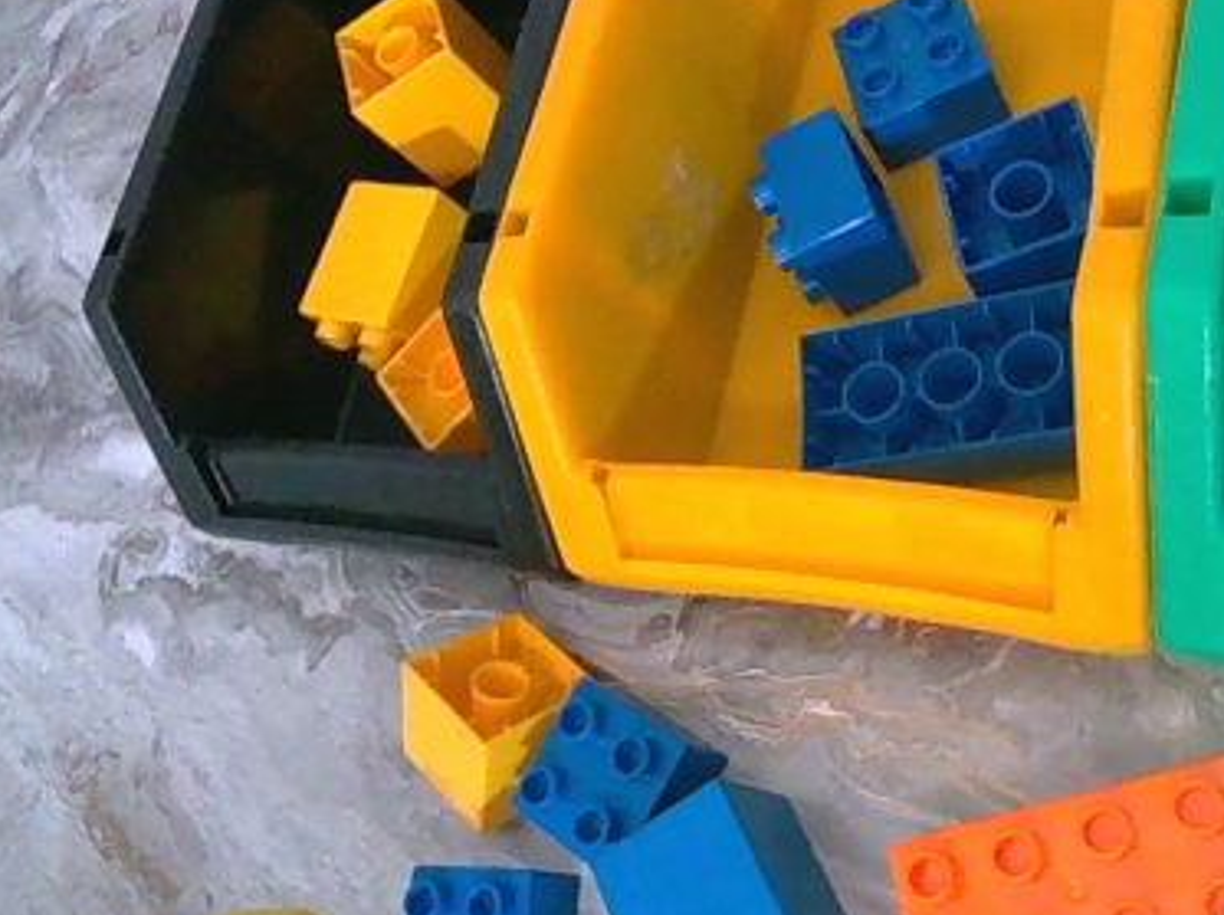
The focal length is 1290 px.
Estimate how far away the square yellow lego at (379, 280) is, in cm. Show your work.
Real size ~ 4.5 cm
Edges: (351, 349), (418, 189)
Apparent size = sqrt((418 - 351)**2 + (349 - 189)**2) = 173 px
Distance = focal length * real size / apparent size = 1290 * 4.5 / 173 = 33.6 cm
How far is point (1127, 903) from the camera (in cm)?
21.1
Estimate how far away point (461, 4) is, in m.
0.375
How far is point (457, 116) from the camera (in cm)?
34.2
